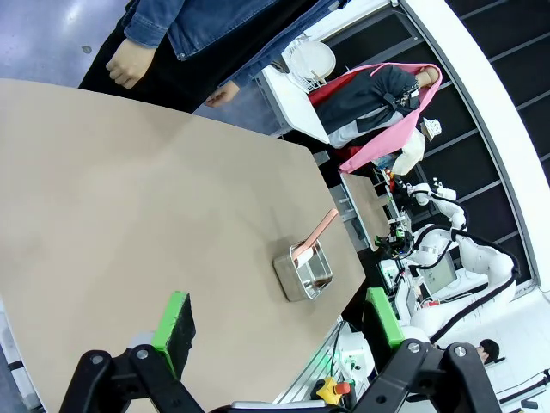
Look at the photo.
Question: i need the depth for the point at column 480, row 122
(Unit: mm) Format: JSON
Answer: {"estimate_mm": 3704}

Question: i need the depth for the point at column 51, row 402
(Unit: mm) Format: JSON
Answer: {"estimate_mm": 212}

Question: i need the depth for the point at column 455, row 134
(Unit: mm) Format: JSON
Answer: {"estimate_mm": 4006}

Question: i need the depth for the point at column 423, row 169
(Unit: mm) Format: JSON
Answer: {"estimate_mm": 4345}

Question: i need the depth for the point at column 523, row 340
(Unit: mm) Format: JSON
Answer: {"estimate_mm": 2834}

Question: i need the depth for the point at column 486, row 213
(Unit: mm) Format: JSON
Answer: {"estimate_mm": 3914}

